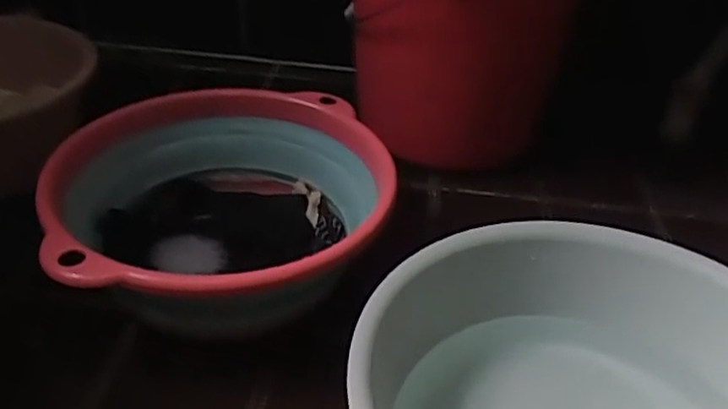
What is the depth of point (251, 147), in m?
0.661
